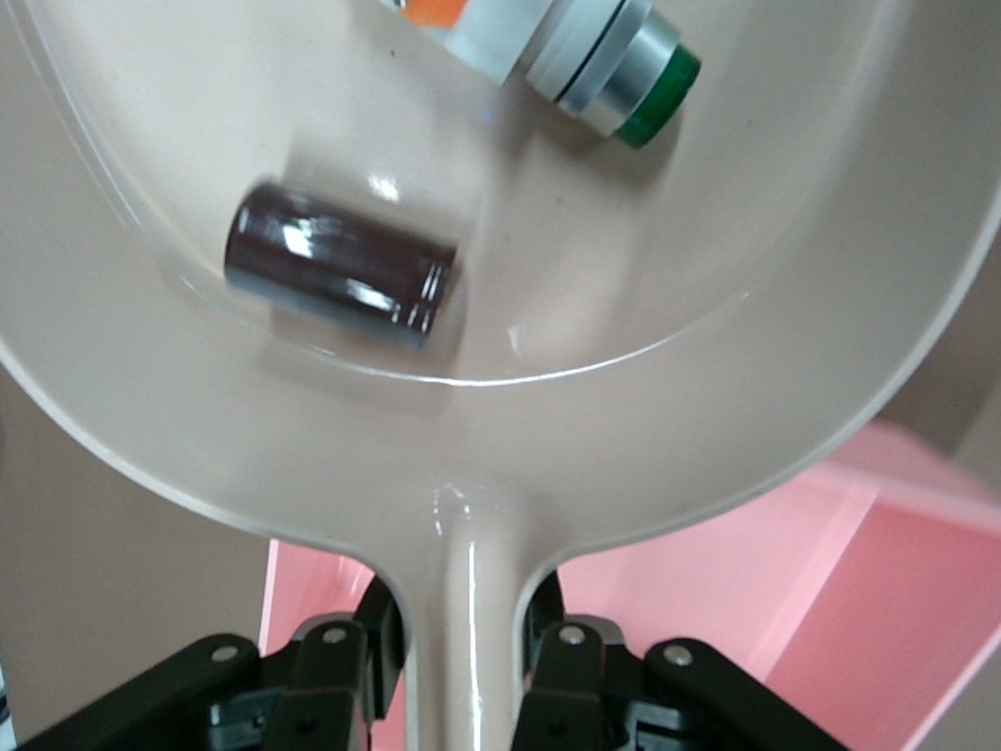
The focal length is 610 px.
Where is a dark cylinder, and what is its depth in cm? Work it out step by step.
Position in the image: (337, 285)
Endpoints: (230, 227), (441, 297)
Apparent span = sqrt((441 - 230)^2 + (297 - 227)^2) = 222 px
Physical span: about 5.7 cm
Distance = focal length * physical span / apparent span = 610 * 5.7 / 222 = 15.7 cm
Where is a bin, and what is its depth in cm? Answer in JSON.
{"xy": [876, 595], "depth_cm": 32.8}
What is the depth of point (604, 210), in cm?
15.9
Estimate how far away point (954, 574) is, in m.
0.285
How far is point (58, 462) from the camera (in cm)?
40.2
